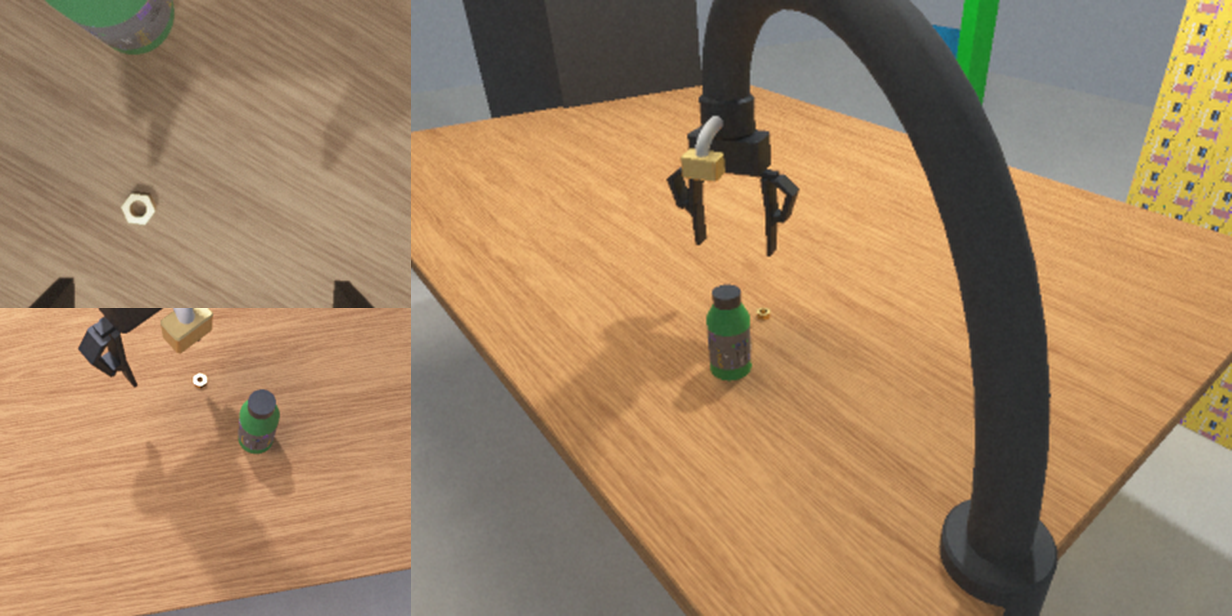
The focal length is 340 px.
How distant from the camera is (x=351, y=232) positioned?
20.0 cm

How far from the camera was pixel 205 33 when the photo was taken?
190 mm

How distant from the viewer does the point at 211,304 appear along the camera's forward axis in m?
0.207

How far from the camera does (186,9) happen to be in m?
0.189

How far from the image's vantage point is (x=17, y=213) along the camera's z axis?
20.3 cm

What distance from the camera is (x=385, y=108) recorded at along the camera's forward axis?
0.192m

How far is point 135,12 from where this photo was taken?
0.428ft

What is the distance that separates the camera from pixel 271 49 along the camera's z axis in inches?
7.47
